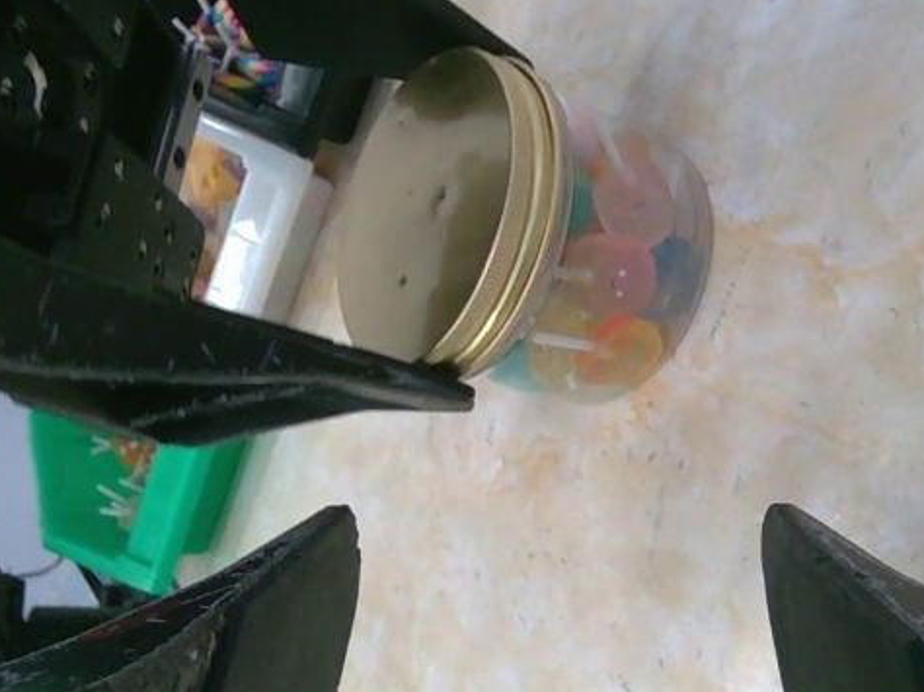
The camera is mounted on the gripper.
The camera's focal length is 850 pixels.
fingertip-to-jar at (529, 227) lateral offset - Left: 0.8cm
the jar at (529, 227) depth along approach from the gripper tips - 6.6cm
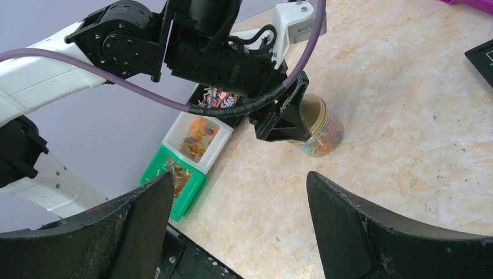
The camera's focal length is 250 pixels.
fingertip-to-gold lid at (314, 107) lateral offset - Right: 10.6cm
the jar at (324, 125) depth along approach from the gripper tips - 16.9cm
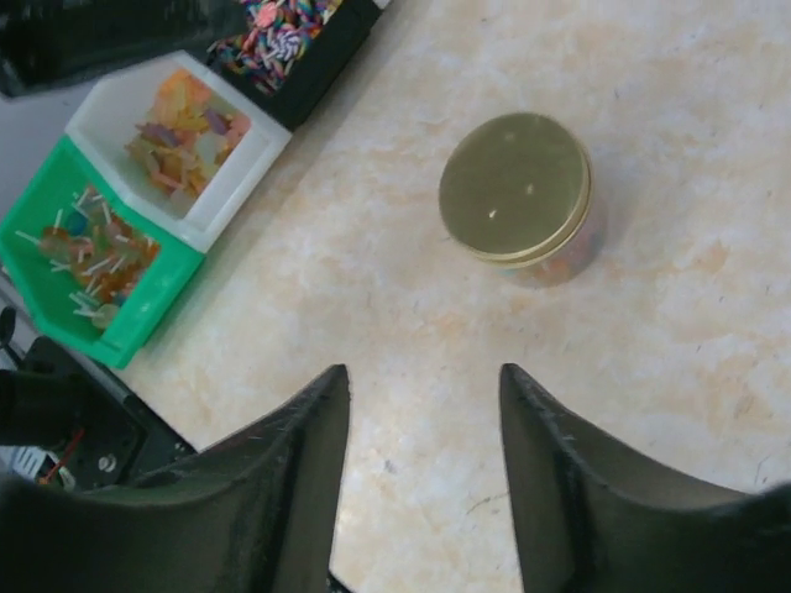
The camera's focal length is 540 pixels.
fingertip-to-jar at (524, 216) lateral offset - Right: 4.8cm
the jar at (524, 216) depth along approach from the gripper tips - 12.9cm
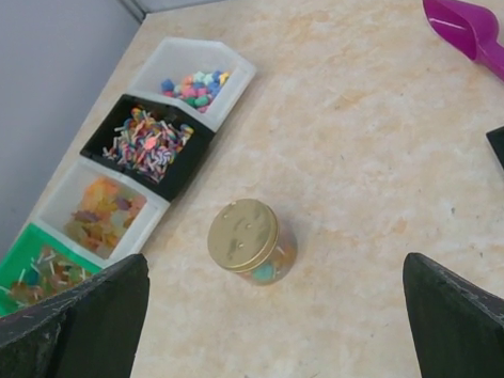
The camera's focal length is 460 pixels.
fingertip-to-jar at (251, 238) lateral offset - Left: 3.4cm
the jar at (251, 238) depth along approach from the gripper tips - 20.6cm
